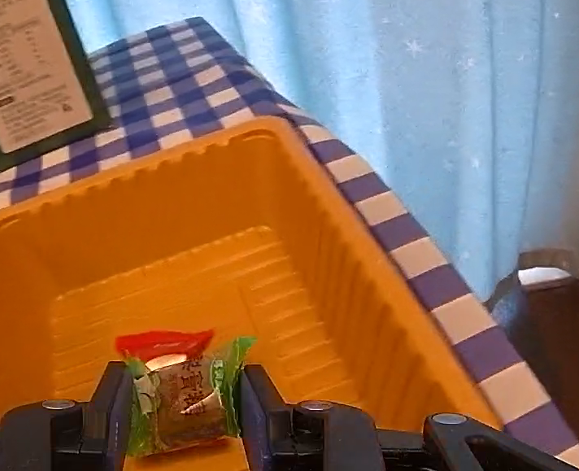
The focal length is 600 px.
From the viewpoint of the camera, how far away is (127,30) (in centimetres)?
79.1

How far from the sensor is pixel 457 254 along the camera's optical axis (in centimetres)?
111.6

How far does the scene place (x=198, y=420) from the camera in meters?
0.130

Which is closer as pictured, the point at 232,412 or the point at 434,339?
the point at 232,412

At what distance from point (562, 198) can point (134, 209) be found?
1.022 metres

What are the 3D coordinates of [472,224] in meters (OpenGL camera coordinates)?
(0.331, 0.020, -1.069)

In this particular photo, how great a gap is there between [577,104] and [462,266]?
0.377 m

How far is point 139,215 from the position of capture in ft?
1.278

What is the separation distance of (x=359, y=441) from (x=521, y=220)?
1153mm

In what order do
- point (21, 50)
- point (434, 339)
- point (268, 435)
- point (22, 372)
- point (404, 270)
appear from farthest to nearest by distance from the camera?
1. point (21, 50)
2. point (404, 270)
3. point (22, 372)
4. point (434, 339)
5. point (268, 435)

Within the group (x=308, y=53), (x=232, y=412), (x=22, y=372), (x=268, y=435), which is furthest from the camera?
(x=308, y=53)

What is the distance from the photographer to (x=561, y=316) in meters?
1.241

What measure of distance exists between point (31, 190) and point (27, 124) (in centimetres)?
8.0

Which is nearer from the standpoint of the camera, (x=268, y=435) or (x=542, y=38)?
(x=268, y=435)

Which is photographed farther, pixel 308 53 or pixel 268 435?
pixel 308 53

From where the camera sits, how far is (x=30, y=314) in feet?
1.161

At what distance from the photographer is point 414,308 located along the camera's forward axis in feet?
0.831

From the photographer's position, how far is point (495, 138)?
981 mm

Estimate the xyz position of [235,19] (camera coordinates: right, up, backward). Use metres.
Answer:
(-0.071, 0.310, -0.838)

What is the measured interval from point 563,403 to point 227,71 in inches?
36.45

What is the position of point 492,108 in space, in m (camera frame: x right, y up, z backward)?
(0.326, 0.197, -0.918)

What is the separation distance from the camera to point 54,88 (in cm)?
52.2

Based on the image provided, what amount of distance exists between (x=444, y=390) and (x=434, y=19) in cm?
72.7
